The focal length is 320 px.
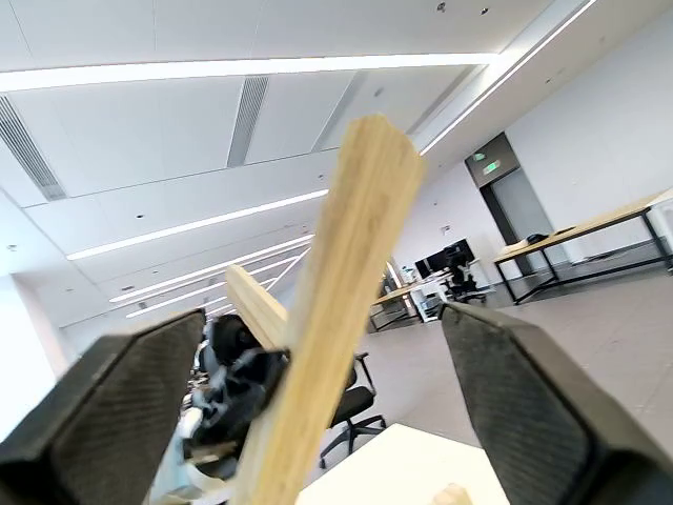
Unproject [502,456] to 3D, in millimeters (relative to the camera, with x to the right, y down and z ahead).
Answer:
(39, 40, 72)

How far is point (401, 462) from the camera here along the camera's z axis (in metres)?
0.701

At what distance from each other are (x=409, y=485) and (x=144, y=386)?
0.689m

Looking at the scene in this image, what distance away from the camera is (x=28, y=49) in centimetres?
132.5

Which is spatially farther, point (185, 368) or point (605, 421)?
point (185, 368)

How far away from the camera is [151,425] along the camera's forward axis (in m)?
0.069

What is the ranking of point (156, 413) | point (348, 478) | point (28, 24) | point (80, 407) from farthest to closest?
1. point (28, 24)
2. point (348, 478)
3. point (156, 413)
4. point (80, 407)

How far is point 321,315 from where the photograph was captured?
0.137m

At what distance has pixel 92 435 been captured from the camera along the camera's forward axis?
2.04 inches

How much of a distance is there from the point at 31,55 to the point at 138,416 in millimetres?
2062

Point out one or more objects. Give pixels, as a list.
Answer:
- short crossbar (259, 306)

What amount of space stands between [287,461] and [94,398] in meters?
0.119

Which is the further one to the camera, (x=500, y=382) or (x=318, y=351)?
(x=318, y=351)

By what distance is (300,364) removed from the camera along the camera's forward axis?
0.141 m

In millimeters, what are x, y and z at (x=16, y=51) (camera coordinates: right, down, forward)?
(-1329, -977, 1299)

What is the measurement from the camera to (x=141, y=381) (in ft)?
0.219

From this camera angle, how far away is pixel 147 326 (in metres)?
0.077

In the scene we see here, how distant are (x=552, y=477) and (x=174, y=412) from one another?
0.265 feet
